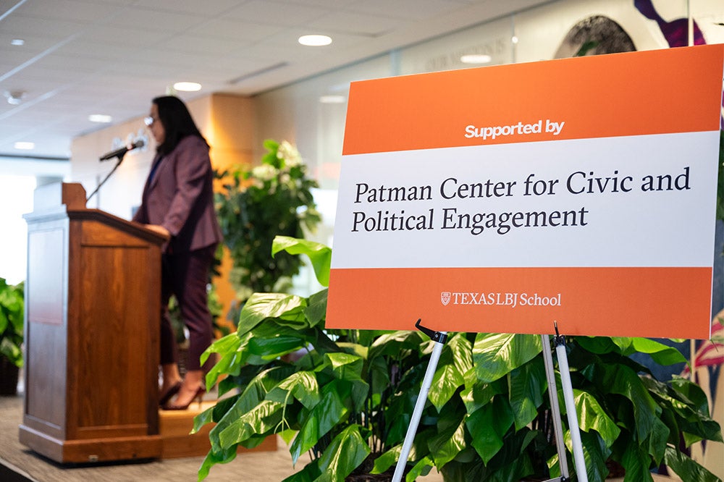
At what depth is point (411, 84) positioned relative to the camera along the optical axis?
7.48 ft

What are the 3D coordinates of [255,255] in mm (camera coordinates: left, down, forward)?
(857, 120, 7227)

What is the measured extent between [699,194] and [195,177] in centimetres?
275

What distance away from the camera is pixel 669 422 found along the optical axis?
256 cm

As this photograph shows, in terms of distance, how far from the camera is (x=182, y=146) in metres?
4.27

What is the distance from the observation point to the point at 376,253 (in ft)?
7.27

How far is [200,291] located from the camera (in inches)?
166

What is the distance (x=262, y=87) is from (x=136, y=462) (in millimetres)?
5273

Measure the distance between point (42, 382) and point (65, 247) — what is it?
682 millimetres

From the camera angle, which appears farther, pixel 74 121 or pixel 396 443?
pixel 74 121

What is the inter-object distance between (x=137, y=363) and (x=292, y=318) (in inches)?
54.9

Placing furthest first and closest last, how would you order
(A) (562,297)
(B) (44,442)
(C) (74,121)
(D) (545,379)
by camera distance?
(C) (74,121) → (B) (44,442) → (D) (545,379) → (A) (562,297)

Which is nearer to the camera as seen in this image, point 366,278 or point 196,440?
point 366,278

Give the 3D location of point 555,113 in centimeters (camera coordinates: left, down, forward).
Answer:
(-45, -30, 208)

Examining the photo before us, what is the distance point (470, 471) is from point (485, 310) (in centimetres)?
63

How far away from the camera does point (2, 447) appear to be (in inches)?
177

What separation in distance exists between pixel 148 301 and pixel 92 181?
7.86 meters

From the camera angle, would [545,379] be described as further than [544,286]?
Yes

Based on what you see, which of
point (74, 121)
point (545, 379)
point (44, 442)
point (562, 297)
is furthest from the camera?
point (74, 121)

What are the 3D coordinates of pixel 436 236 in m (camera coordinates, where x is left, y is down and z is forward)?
(-0.18, -0.01, 2.15)

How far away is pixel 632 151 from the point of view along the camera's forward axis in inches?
77.5

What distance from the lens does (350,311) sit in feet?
7.30

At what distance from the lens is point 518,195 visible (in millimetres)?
2076
